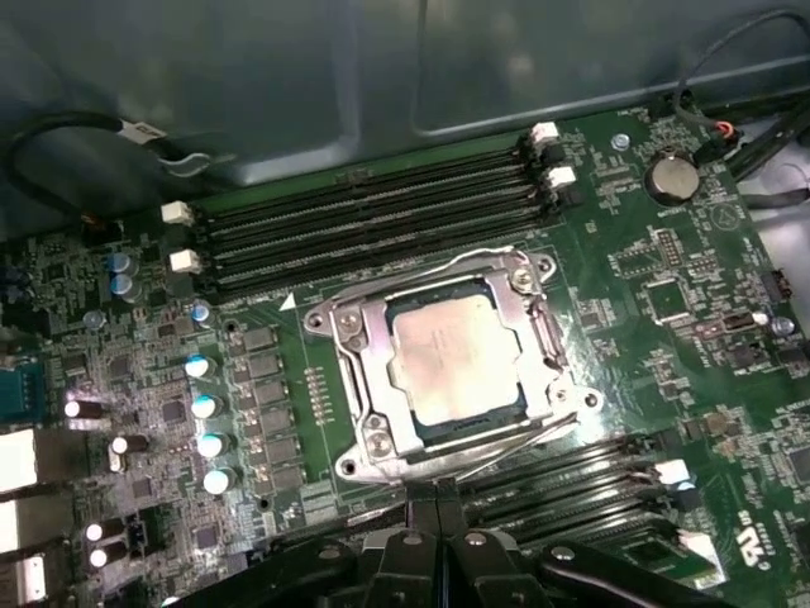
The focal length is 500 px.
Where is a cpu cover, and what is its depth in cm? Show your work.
Pixel: (365, 379)
Edges: (421, 271), (477, 463)
Size in pixels = sqrt((477 - 421)^2 + (463 - 271)^2) = 200 px
True size: about 7.5 cm
Depth = focal length * true size / size in pixels = 500 * 7.5 / 200 = 18.8 cm
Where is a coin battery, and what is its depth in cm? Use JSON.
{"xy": [671, 174], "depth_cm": 21.0}
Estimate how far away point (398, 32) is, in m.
0.152
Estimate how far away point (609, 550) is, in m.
0.171
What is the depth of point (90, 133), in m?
0.158
